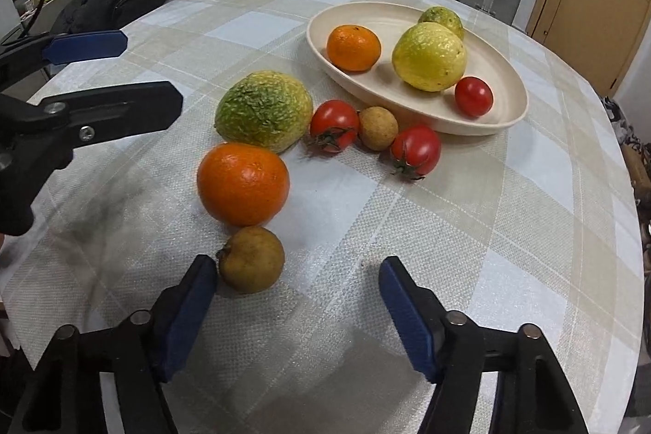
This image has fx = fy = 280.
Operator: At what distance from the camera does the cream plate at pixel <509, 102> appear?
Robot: approximately 186 millimeters
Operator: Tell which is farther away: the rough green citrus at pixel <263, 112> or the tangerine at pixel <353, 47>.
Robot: the tangerine
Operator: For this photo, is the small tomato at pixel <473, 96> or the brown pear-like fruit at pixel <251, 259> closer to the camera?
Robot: the brown pear-like fruit
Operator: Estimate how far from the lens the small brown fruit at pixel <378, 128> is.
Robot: approximately 151 millimeters
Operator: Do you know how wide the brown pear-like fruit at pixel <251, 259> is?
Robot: approximately 26 millimeters
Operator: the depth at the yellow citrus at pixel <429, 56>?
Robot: approximately 160 millimeters
